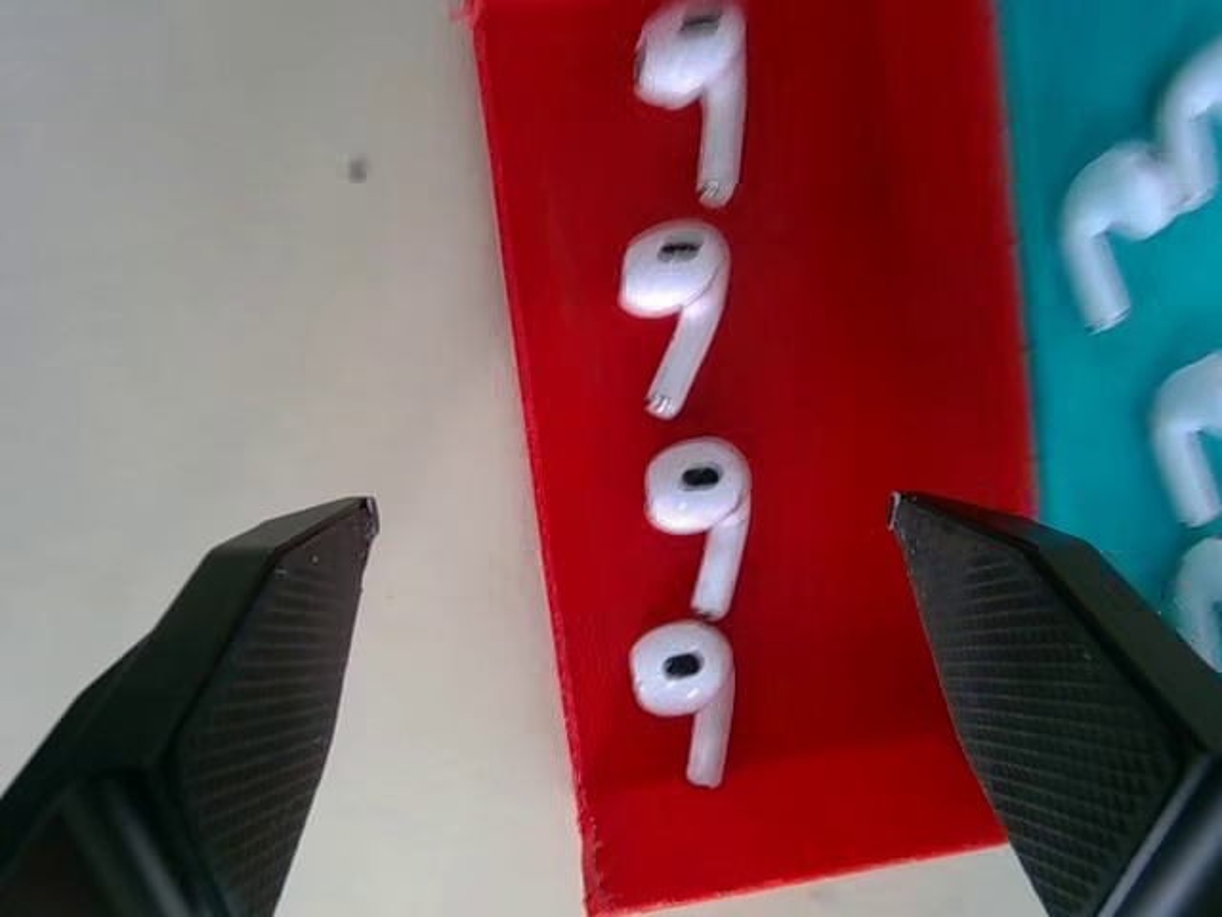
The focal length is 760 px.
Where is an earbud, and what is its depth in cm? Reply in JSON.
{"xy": [680, 660], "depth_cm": 15.0}
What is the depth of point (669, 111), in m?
0.150
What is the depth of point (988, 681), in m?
0.080
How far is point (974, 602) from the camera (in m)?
0.083
